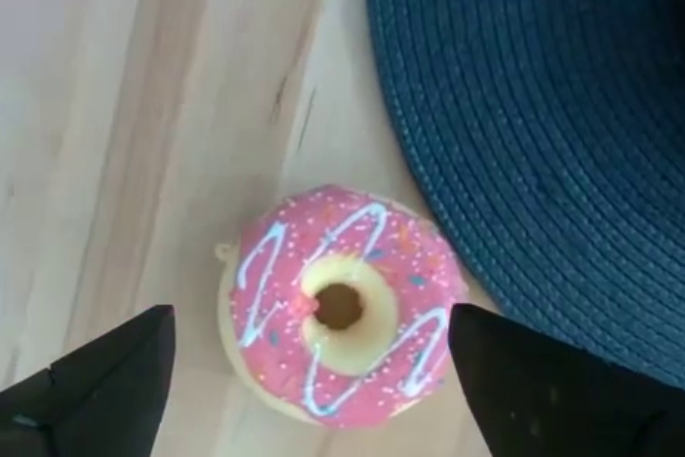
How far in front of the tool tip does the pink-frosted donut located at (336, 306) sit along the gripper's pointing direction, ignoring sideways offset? 0.057 meters.
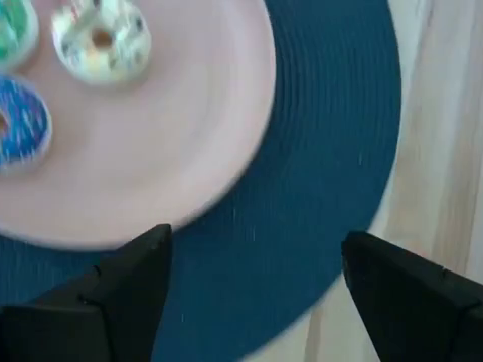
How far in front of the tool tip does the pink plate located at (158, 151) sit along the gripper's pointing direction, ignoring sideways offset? 0.088 meters.
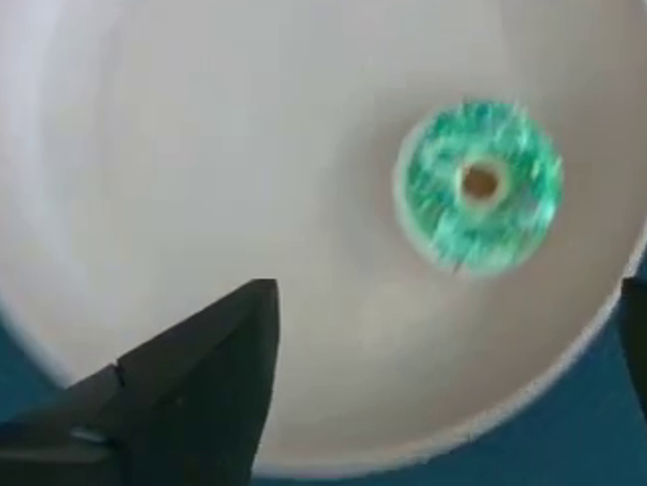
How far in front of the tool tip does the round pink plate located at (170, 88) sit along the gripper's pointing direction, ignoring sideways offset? 0.094 meters.
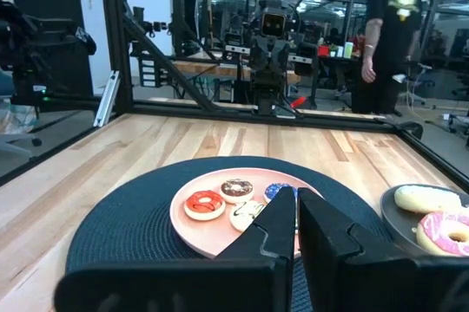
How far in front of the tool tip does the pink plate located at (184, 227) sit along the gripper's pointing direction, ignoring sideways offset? 0.178 meters.
